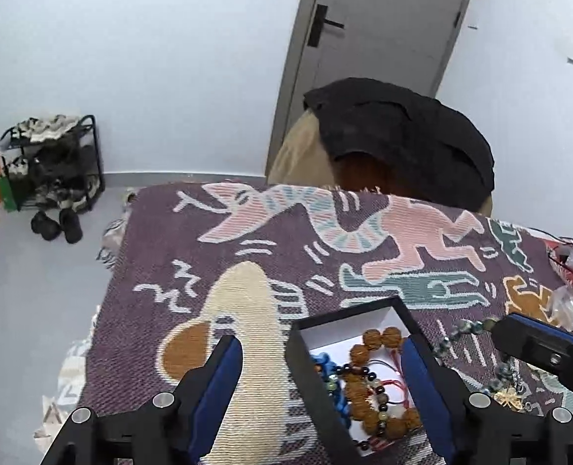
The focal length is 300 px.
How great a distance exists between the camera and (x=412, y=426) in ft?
0.593

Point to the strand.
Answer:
(465,329)

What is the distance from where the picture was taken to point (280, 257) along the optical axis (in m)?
0.358

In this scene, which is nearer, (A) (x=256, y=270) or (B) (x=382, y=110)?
(A) (x=256, y=270)

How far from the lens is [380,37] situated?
51.51 inches

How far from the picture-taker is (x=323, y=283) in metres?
0.336

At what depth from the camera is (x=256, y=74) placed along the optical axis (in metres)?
1.407

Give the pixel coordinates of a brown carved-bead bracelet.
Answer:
[367,386]

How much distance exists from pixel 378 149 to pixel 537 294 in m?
0.412

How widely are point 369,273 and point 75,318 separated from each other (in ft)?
3.942

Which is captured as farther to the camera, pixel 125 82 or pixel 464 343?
pixel 125 82

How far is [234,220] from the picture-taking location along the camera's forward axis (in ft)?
1.280

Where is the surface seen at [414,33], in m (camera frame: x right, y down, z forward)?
(0.652, -1.112, 1.286)

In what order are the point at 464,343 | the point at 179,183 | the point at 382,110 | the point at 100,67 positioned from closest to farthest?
1. the point at 464,343
2. the point at 179,183
3. the point at 382,110
4. the point at 100,67

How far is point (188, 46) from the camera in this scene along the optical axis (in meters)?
1.250

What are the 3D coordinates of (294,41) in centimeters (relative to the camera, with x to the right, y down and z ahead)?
(1.1, -95.7, 130.2)

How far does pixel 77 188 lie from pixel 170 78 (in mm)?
775

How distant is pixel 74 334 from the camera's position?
94.4cm

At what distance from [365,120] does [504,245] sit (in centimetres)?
37.1
